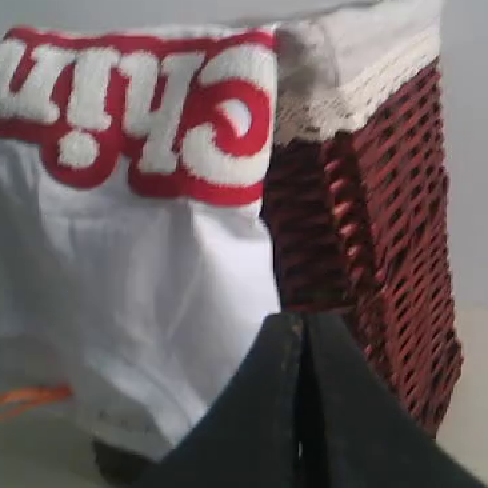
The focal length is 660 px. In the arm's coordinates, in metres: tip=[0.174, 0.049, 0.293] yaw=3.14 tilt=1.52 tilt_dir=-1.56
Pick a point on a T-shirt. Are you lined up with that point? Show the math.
T-shirt: at (91, 231)
Spot straight below the gripper: below the picture
Gap right in the picture ≈ -0.113 m
Gap up in the picture ≈ 0.194 m
Picture right, in the arm's axes = (cos(yaw), sin(yaw)) = (cos(3.14), sin(3.14)) = (-1.000, 0.002)
Picture up, in the arm's axes = (-sin(yaw), cos(yaw)) = (-0.002, -1.000)
Move = gap right × picture right + gap up × picture up = -0.113 × (-1.000, 0.002) + 0.194 × (-0.002, -1.000) = (0.113, -0.194) m
New position = tip + move = (0.174, 0.049) + (0.113, -0.194) = (0.287, -0.145) m
Length of the move = √(0.113² + (-0.194)²) = 0.225 m
Lined up (within 0.02 m)? 0.225 ≥ 0.02, so no
